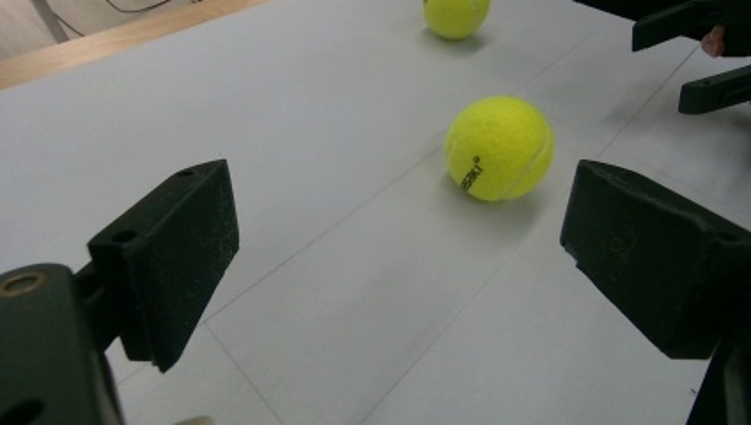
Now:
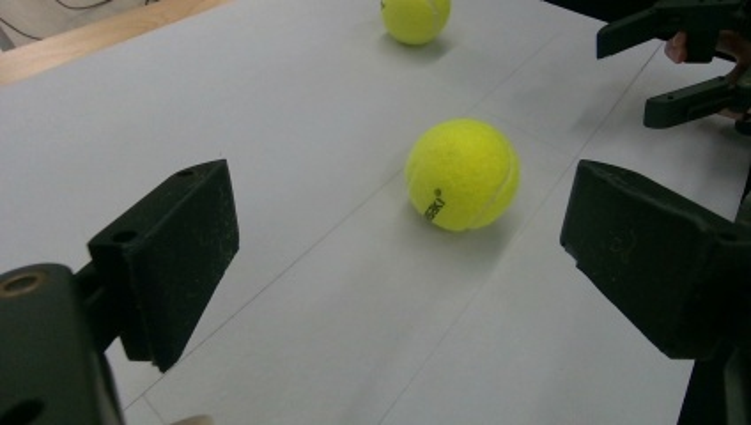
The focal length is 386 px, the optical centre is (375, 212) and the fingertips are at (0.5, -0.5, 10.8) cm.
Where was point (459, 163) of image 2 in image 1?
[498, 132]
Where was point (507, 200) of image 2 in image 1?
[541, 172]
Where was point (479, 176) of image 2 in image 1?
[516, 144]
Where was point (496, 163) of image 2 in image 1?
[532, 134]
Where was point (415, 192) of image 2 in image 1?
[454, 161]
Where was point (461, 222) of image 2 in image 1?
[496, 191]
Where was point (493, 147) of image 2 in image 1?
[530, 119]
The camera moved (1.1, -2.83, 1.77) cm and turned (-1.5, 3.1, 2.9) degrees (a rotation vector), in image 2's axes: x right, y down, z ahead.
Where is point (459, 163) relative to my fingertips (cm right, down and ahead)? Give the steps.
In image 1: (498, 132)
Lens distortion: small
Corrected for the turn = (498, 132) rotated by (1.5, -3.1, -2.9) degrees = (472, 117)
Parallax in y = 117 - 163 = -46 px
Pixels from centre = 117 - 212 = -95 px
Depth = (focal length × move down - pixels from centre × move ahead) / parallax = (386 × (-2.83) - (-95) × 1.77) / (-46) = (-1092.38 - (-168.15)) / (-46) = -924.23 / (-46) = 20.1 cm
Right of the camera = (x - centre x) × depth / focal length = (459 - 375) × 20.1 / 386 = 4.4 cm
Down from the camera = (y - centre y) × depth / focal length = (163 - 212) × 20.1 / 386 = -2.6 cm
Offset = (right, down, depth) - fingertips = (4.4, -2.6, 20.1) - (0.5, -0.5, 10.8) = (3.9, -2.1, 9.3) cm
Would the fingertips close on that exact spot? no
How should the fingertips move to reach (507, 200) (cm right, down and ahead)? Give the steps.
In image 1: (541, 172)
Lens distortion: small
Corrected for the turn = (541, 172) rotated by (1.5, -3.1, -2.9) degrees = (515, 155)
Parallax in y = 155 - 200 = -45 px
Pixels from centre = 155 - 212 = -57 px
Depth = (focal length × move down - pixels from centre × move ahead) / parallax = (386 × (-2.83) - (-57) × 1.77) / (-45) = (-1092.38 - (-100.89)) / (-45) = -991.49 / (-45) = 22.0 cm
Right of the camera = (x - centre x) × depth / focal length = (507 - 375) × 22.0 / 386 = 7.5 cm
Down from the camera = (y - centre y) × depth / focal length = (200 - 212) × 22.0 / 386 = -0.7 cm
Offset = (right, down, depth) - fingertips = (7.5, -0.7, 22.0) - (0.5, -0.5, 10.8) = (7.0, -0.2, 11.2) cm
Would the fingertips close on that exact spot? no
